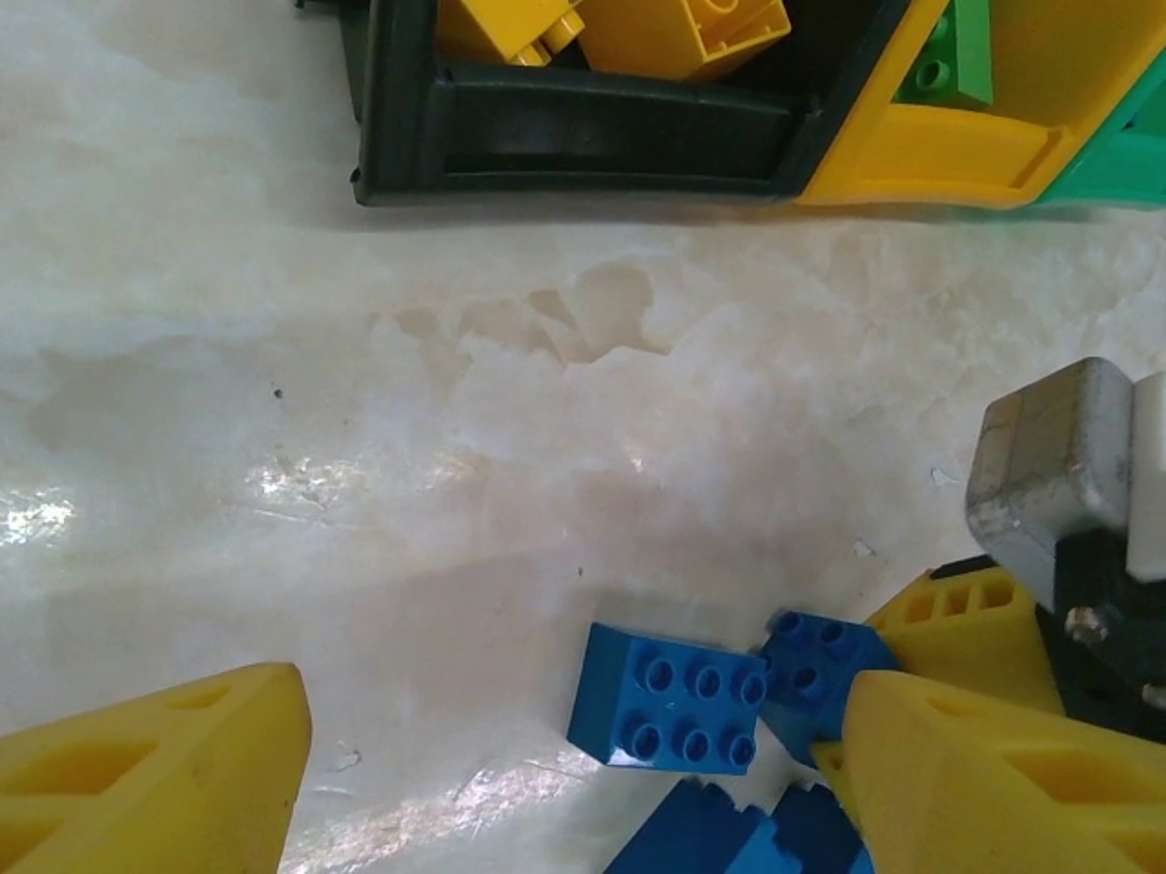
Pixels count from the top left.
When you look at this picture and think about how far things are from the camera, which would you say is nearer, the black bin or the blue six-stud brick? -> The black bin
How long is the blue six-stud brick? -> Around 50 millimeters
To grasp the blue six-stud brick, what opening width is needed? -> Around 31 millimeters
